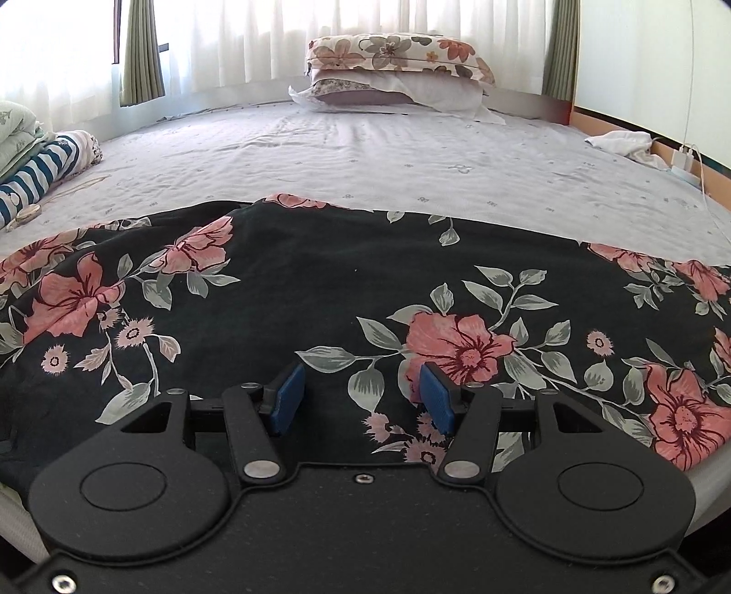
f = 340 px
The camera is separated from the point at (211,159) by 0.542 m.
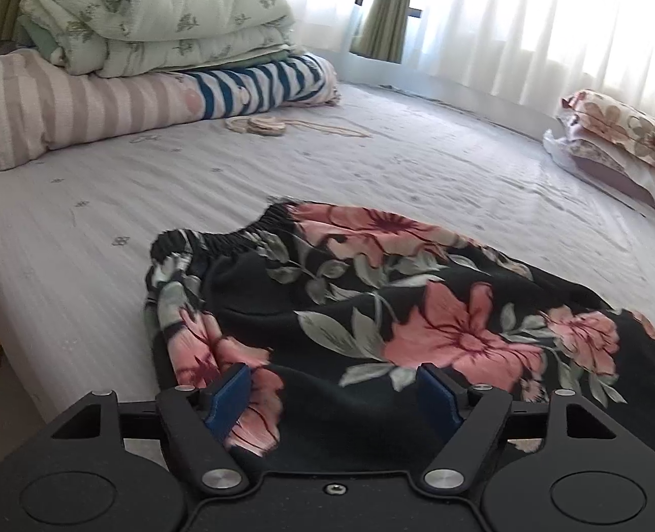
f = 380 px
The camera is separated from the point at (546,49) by 1.247 m.
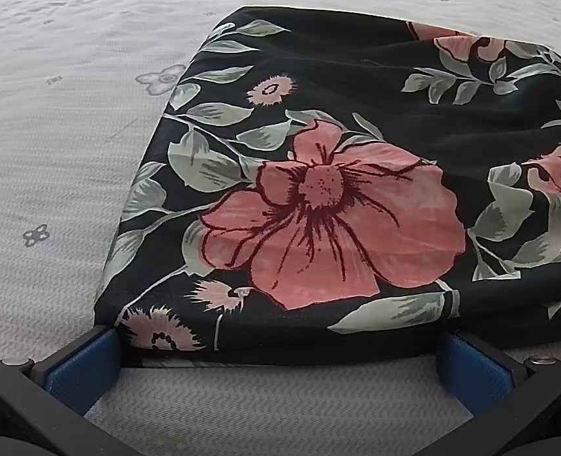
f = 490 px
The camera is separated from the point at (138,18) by 0.405 m.
